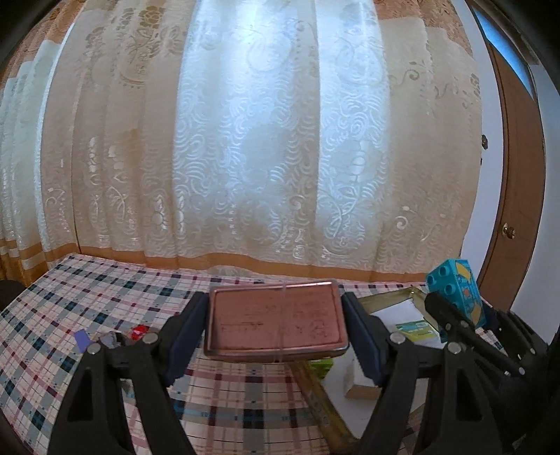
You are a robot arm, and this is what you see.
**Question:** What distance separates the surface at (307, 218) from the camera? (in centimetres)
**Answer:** 40 centimetres.

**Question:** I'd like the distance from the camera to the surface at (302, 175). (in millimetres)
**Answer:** 358 millimetres.

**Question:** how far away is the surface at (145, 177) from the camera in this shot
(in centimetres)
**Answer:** 34 centimetres.

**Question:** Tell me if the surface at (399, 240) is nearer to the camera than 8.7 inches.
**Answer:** No.

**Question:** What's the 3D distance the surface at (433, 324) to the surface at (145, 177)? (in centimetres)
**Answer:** 61 centimetres.

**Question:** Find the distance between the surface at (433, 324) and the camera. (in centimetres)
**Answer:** 30 centimetres.

